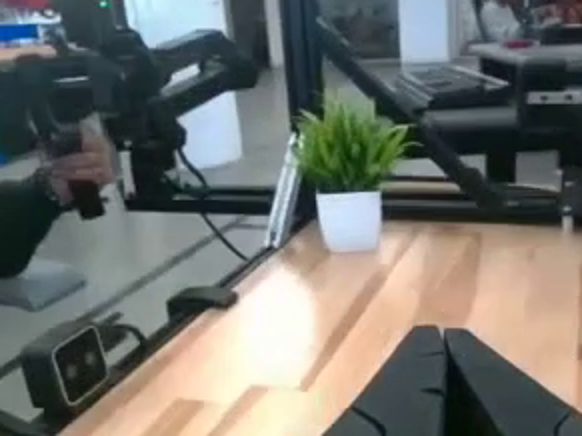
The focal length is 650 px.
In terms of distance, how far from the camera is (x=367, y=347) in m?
0.487

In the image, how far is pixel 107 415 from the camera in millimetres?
443

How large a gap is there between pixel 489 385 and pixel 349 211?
0.588 metres

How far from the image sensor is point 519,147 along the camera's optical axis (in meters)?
1.000

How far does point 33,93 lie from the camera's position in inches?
28.39

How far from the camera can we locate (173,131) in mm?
879

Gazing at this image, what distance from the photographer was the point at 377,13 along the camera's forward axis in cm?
417.3

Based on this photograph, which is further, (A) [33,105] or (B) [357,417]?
(A) [33,105]

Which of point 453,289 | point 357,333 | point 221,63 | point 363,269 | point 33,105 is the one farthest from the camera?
point 221,63

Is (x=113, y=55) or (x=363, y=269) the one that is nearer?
(x=363, y=269)

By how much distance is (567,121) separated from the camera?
21.53 inches

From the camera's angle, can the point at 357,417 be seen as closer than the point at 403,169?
Yes

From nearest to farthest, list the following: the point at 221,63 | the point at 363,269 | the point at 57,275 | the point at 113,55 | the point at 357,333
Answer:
the point at 357,333 < the point at 363,269 < the point at 113,55 < the point at 57,275 < the point at 221,63

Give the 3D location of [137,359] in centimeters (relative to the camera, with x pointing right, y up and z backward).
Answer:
(-11.4, -10.7, -50.9)

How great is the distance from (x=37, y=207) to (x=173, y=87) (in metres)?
0.234

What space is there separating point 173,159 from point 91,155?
0.158 m

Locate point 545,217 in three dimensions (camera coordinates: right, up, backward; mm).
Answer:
(284, 2, -699)

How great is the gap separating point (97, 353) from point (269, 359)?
118 millimetres

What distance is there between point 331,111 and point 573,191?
305mm

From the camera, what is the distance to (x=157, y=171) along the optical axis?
0.891m

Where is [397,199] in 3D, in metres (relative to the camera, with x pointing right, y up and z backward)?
(0.133, 0.023, -0.802)

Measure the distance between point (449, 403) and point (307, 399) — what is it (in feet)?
1.187

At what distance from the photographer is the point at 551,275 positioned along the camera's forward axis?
0.571 meters
